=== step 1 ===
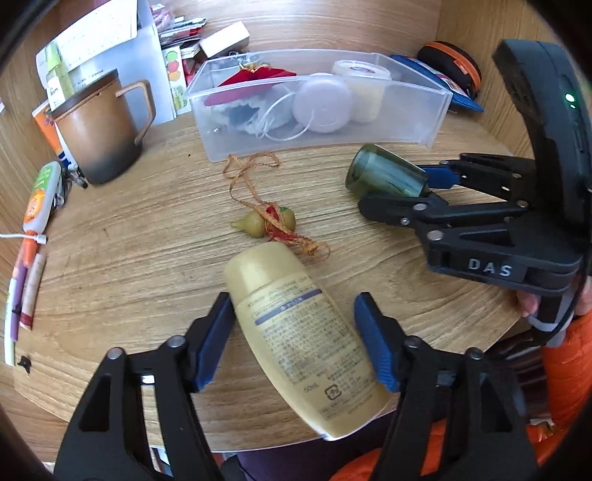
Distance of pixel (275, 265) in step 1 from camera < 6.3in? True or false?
true
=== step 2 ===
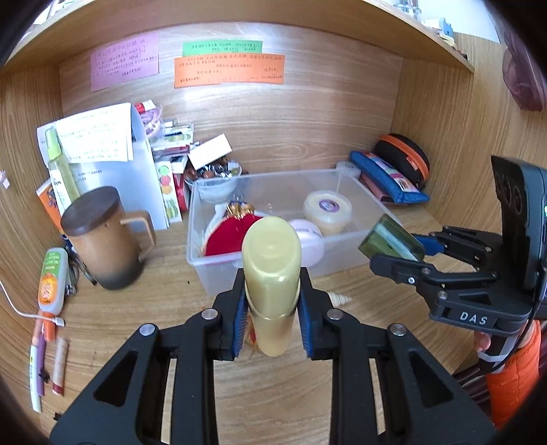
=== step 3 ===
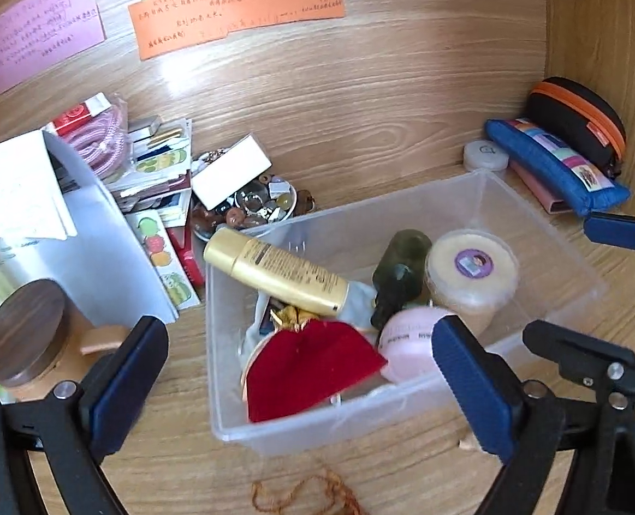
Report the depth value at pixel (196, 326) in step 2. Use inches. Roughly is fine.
roughly 3in
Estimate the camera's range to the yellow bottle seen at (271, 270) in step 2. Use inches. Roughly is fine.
roughly 3in
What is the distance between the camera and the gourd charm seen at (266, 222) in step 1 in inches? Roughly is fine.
roughly 5in
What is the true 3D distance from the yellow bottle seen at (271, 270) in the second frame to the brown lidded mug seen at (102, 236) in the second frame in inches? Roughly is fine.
roughly 8in
